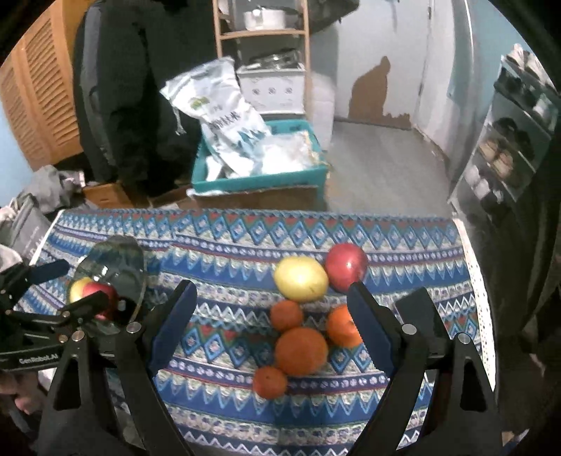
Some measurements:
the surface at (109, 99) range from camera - 389mm.
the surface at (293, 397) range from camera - 221mm.
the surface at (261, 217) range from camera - 390mm.
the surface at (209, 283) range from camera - 328mm.
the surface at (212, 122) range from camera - 489mm.
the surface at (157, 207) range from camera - 836mm.
